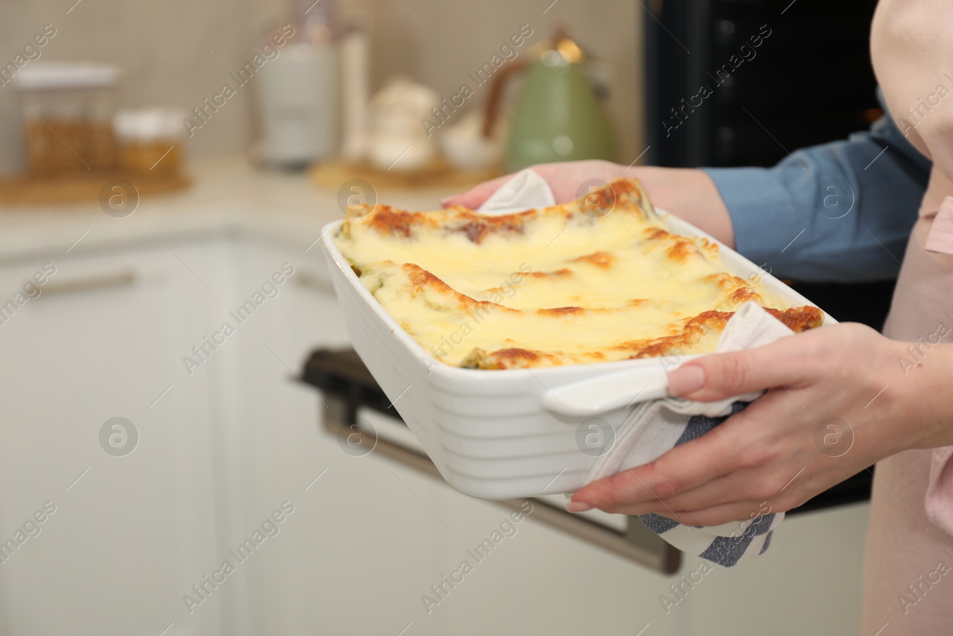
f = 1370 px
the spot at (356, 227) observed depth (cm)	97
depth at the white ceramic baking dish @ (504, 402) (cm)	78
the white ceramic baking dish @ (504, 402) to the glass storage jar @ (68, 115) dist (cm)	143
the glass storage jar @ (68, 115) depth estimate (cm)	202
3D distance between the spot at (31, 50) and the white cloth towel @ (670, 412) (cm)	163
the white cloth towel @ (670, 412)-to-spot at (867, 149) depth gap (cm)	34
